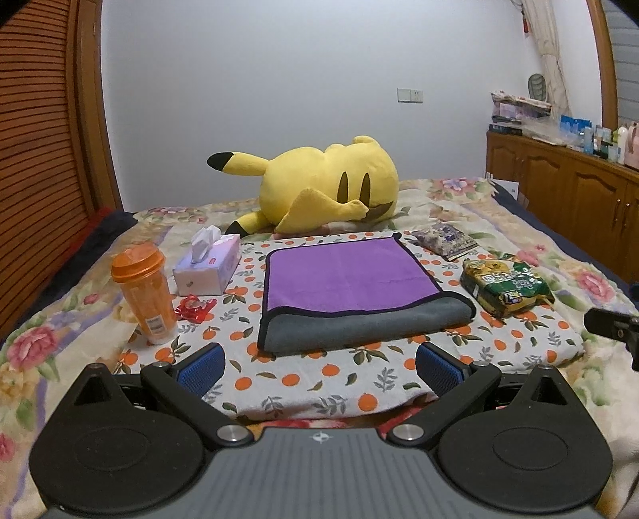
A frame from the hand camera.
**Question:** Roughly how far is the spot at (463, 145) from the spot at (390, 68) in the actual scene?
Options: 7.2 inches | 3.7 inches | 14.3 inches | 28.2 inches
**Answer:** 28.2 inches

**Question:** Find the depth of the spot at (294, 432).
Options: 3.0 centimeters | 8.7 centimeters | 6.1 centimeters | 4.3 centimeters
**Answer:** 6.1 centimeters

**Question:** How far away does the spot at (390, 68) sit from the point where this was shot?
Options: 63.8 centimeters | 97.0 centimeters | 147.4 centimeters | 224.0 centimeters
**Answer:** 147.4 centimeters

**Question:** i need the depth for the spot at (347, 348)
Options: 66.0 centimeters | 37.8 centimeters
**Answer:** 37.8 centimeters

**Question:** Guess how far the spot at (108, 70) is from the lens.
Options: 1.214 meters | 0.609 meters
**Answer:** 1.214 meters

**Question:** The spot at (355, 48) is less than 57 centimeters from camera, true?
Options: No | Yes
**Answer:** No

